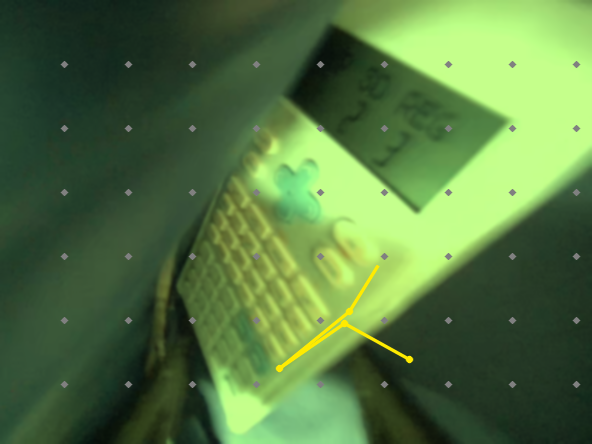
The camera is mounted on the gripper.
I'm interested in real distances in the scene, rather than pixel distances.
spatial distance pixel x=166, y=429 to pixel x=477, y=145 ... 11 cm.
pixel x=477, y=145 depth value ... 6 cm.
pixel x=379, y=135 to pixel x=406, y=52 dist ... 2 cm.
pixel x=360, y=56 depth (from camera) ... 7 cm.
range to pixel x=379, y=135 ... 7 cm.
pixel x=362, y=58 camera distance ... 7 cm.
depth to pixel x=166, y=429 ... 7 cm.
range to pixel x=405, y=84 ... 6 cm.
